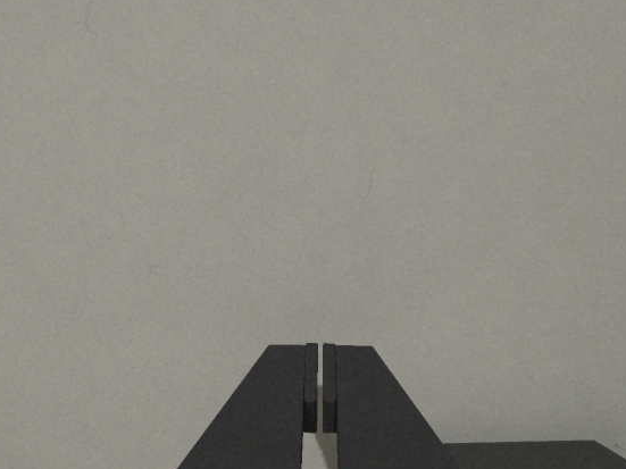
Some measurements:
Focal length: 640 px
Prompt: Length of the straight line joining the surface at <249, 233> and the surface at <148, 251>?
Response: approximately 2.0 cm

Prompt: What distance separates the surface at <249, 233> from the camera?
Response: approximately 11.7 cm

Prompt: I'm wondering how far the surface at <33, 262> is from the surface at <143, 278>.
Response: approximately 2.1 cm

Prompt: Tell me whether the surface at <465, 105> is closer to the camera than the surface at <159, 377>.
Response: yes

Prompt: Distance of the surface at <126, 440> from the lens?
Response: approximately 13.4 cm

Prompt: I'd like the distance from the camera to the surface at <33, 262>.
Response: approximately 12.1 cm

